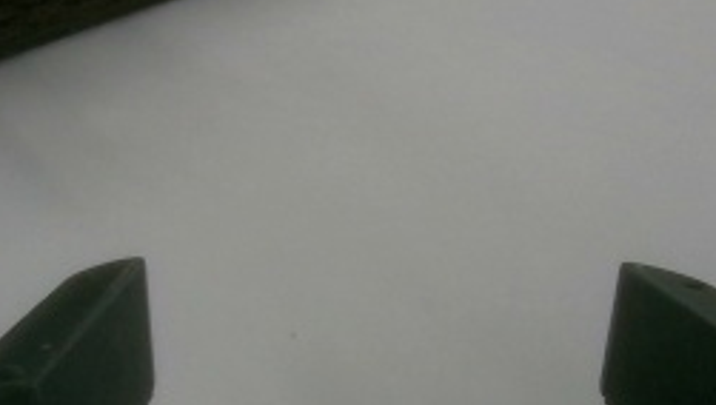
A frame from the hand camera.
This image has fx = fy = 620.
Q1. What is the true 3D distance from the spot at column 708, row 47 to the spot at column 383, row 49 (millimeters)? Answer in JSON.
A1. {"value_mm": 181}

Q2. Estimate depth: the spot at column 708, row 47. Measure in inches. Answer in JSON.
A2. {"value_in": 14.3}

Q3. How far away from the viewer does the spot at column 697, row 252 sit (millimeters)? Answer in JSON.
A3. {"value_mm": 253}

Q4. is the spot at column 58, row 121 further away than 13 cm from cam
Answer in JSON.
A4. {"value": true}

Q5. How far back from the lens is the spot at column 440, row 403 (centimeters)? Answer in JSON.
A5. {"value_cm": 20.2}

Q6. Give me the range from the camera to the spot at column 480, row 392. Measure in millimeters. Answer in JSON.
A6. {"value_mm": 205}

